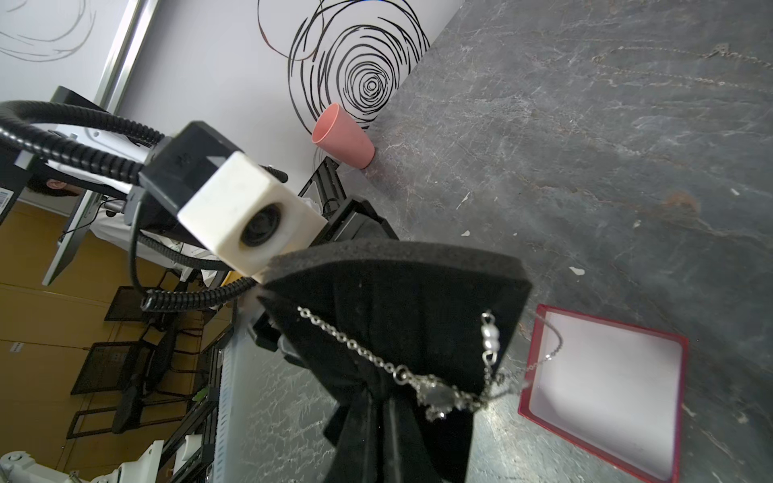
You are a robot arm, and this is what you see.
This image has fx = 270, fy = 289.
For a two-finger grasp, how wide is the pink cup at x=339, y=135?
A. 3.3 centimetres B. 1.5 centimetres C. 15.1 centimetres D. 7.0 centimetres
D
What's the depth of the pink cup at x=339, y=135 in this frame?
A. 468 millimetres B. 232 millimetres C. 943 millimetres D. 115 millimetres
A
